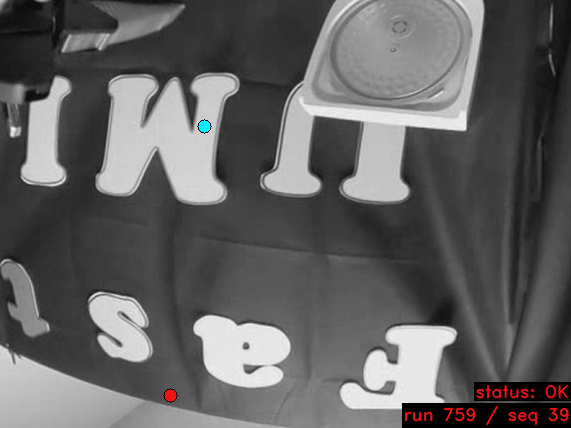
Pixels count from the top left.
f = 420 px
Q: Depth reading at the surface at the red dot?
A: approx. 114.8 centimetres
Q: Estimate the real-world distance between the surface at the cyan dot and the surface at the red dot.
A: approx. 88.6 centimetres
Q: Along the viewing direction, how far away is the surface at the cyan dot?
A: approx. 90.9 centimetres
